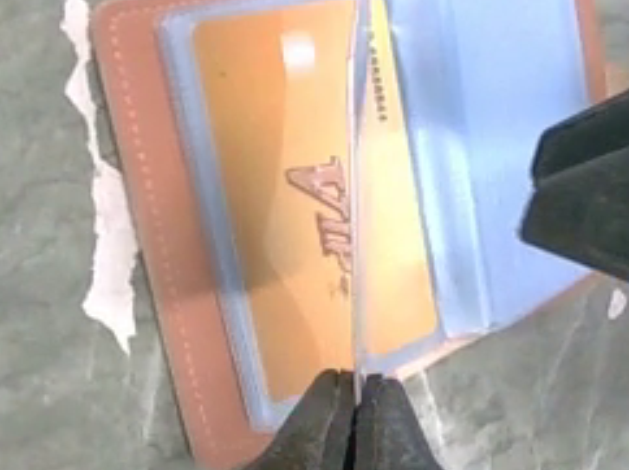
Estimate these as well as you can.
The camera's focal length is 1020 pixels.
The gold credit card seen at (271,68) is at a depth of 0.223m.
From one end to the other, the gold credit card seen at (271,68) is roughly 0.079m.
